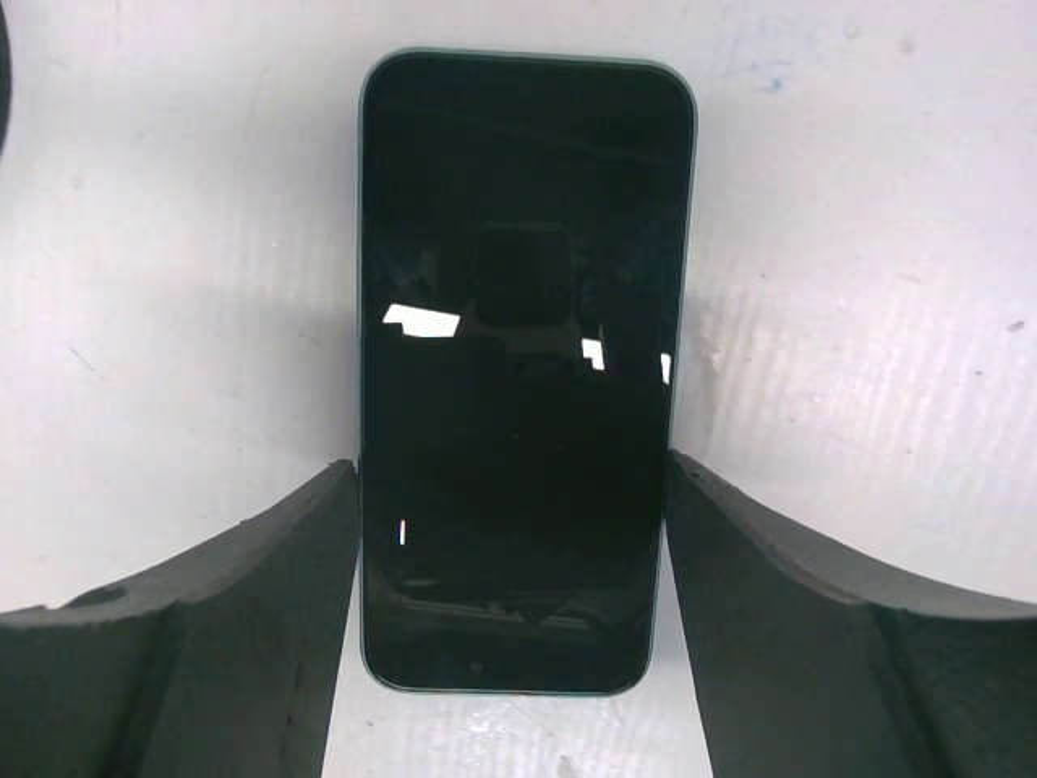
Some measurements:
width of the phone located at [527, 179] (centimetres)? 7.1
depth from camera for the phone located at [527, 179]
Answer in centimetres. 13.7
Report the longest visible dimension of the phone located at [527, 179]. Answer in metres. 0.149
